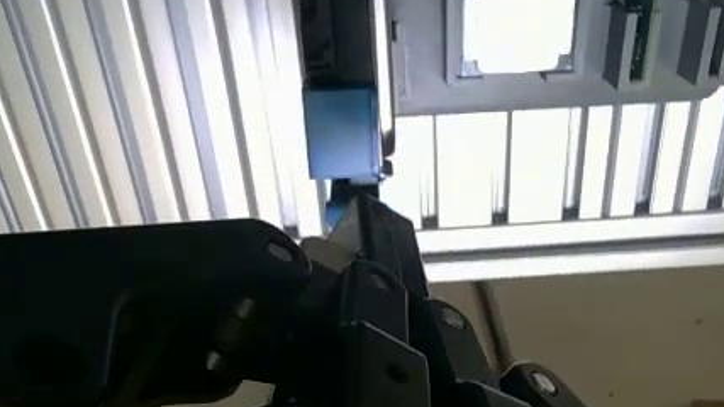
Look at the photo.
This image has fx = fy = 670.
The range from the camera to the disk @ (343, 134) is seven inches.
